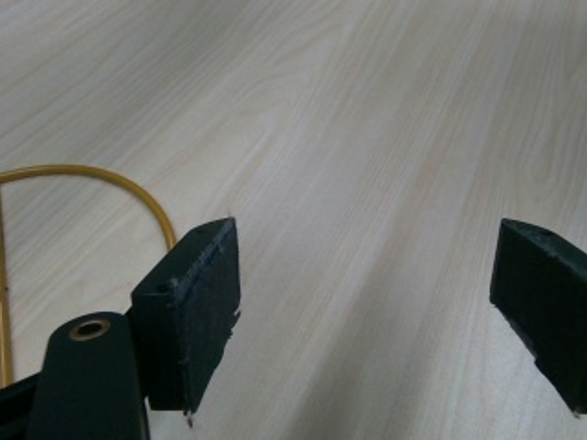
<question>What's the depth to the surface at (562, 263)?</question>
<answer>7.3 centimeters</answer>
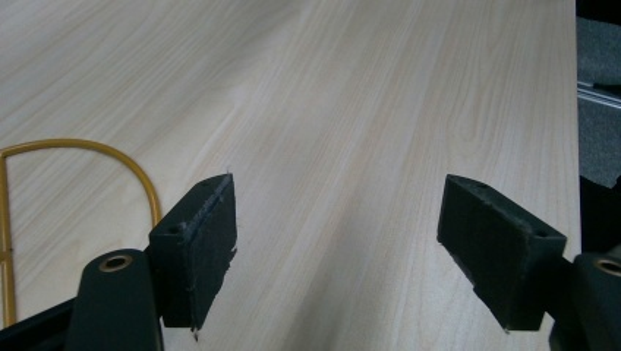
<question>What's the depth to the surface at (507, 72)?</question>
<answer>25.0 centimeters</answer>
